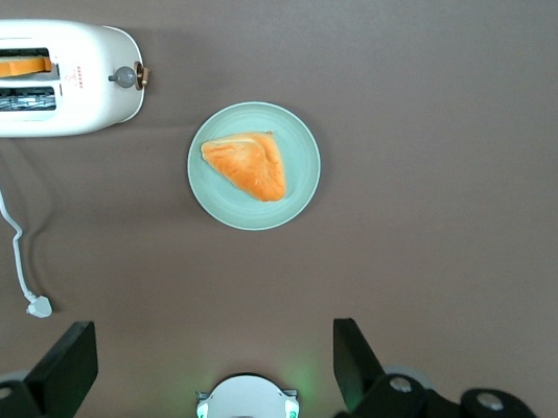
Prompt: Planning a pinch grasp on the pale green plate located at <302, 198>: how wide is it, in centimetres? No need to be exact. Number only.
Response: 20

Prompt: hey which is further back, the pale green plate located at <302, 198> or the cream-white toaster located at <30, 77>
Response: pale green plate

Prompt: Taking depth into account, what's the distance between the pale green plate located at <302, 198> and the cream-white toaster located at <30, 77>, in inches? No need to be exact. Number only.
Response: 16

